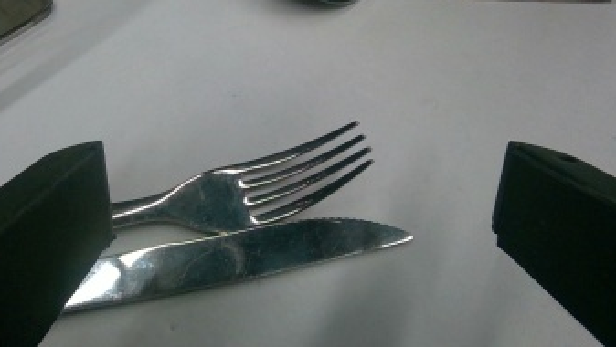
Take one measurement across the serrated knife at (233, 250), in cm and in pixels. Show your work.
Real span ≈ 1.4 cm
Opposite edges: (231, 235), (239, 280)
Apparent span = sqrt((239 - 231)^2 + (280 - 235)^2) = 46 px
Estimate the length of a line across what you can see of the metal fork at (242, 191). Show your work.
Real span ≈ 2.2 cm
Opposite edges: (234, 166), (254, 225)
Apparent span = sqrt((254 - 234)^2 + (225 - 166)^2) = 62 px
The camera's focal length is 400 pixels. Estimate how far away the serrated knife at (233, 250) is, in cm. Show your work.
Distance = focal length * real span / apparent span = 400 * 1.4 / 46 = 12.2 cm
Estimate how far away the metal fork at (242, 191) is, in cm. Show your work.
Distance = focal length * real span / apparent span = 400 * 2.2 / 62 = 14.2 cm
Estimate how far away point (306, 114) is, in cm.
15.7
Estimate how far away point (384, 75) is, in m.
0.171
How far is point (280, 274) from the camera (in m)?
0.121
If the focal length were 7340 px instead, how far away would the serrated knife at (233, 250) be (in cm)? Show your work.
Distance = focal length * real span / apparent span = 7340 * 1.4 / 46 = 223.4 cm
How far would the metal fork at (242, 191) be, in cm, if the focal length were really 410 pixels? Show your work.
Distance = focal length * real span / apparent span = 410 * 2.2 / 62 = 14.5 cm
